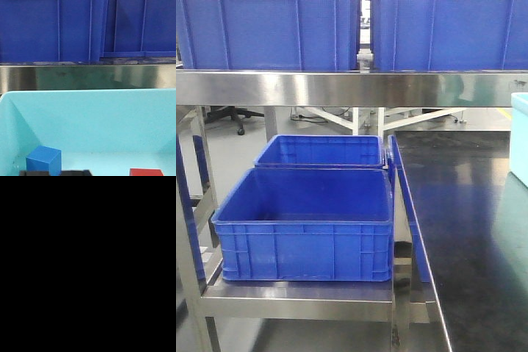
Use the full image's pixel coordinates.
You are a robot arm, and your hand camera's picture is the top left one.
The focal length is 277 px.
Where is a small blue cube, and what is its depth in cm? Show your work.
Position in the image: (44, 163)
Opposite edges: (29, 154), (61, 168)
Size in the image = √((61 - 29)² + (168 - 154)²) = 35 px
True size ≈ 4.6 cm
Distance = focal length × true size / size in the image = 277 × 4.6 / 35 = 36.4 cm
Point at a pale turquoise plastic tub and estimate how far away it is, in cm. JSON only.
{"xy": [110, 120], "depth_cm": 40.6}
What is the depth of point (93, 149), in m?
0.425
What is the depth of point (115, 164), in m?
0.394
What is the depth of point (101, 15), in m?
0.556
